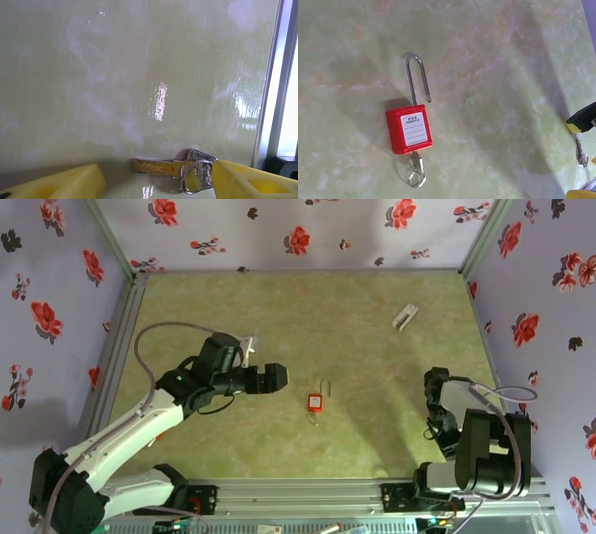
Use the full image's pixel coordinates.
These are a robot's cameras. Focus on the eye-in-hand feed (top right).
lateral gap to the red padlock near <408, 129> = 19 millimetres left
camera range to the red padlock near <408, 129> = 278 millimetres
